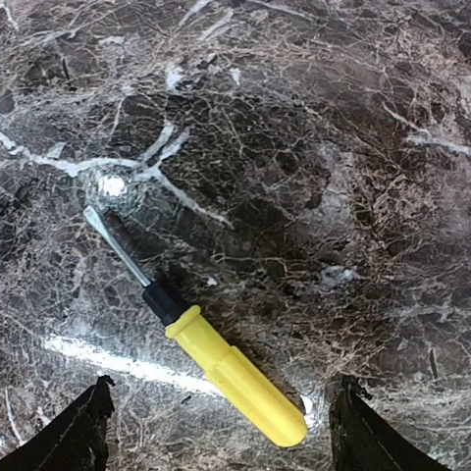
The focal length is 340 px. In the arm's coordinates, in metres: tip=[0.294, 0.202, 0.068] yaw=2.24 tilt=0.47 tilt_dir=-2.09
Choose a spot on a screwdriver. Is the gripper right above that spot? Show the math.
Screwdriver: at (226, 367)
Spot straight below the gripper: (238, 358)
Gap right in the image ≈ -0.005 m
Gap up in the image ≈ -0.004 m
Image right, in the arm's axes = (cos(yaw), sin(yaw)) = (cos(2.24), sin(2.24)) = (-0.620, 0.784)
Image up, in the arm's axes = (-sin(yaw), cos(yaw)) = (-0.784, -0.620)
Move = gap right · image right + gap up · image up = -0.005 · (-0.620, 0.784) + (-0.004) · (-0.784, -0.620) = (0.006, -0.001) m
Goal = tip + move = (0.294, 0.202) + (0.006, -0.001) = (0.300, 0.201) m
Distance to move = √(0.006² + (-0.001)²) = 0.006 m
Lined up (within 0.02 m)? 0.006 < 0.02, so yes
